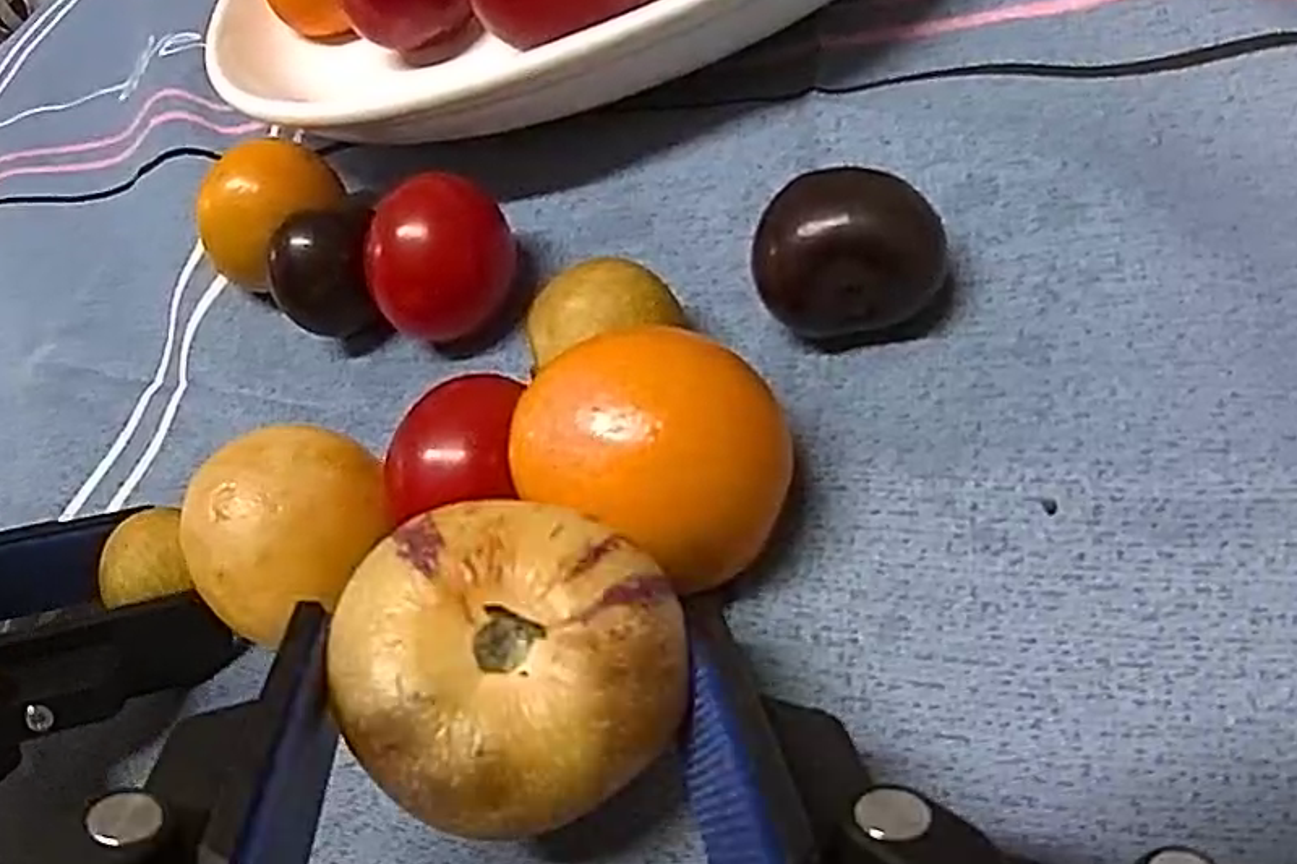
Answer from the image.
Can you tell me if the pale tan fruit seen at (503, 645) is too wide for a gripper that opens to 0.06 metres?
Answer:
no
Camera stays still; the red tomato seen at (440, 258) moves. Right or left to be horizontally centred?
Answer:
right
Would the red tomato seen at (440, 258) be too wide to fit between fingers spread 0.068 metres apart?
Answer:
no
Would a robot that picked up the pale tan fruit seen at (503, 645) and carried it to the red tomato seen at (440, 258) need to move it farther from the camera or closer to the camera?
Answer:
farther
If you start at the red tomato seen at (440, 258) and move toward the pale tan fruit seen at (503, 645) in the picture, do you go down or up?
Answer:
down
